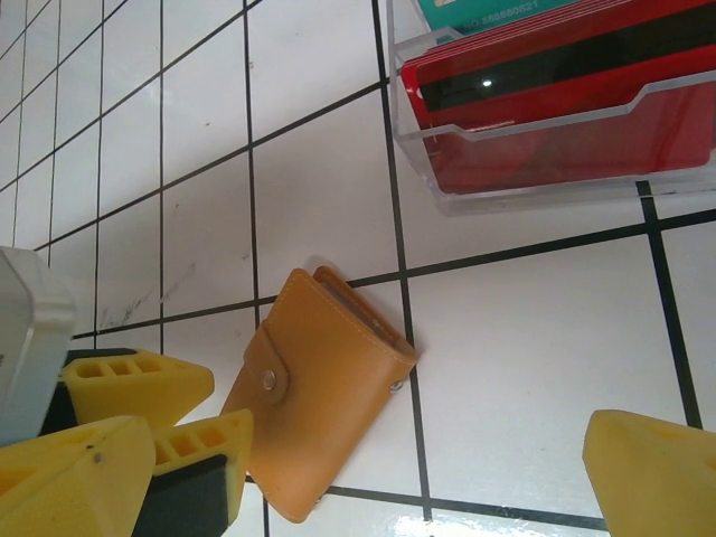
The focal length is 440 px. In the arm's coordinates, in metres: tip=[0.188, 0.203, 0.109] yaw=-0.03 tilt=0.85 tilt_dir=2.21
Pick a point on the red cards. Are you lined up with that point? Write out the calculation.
Red cards: pixel (559, 84)
Going straight down, the gripper lands at: (515, 392)
Error right in the image ≈ 0.033 m
Error up in the image ≈ 0.099 m
Image right, in the arm's axes = (cos(yaw), sin(yaw)) = (cos(-0.03), sin(-0.03)) = (1.000, -0.030)
Image up, in the arm's axes = (-sin(yaw), cos(yaw)) = (0.030, 1.000)
Move = error right × image right + error up × image up = 0.033 × (1.000, -0.030) + 0.099 × (0.030, 1.000) = (0.036, 0.098) m
New position = tip + move = (0.188, 0.203) + (0.036, 0.098) = (0.224, 0.301) m
Distance to move = √(0.036² + 0.098²) = 0.104 m
Lined up (within 0.02 m)? 0.104 ≥ 0.02, so no
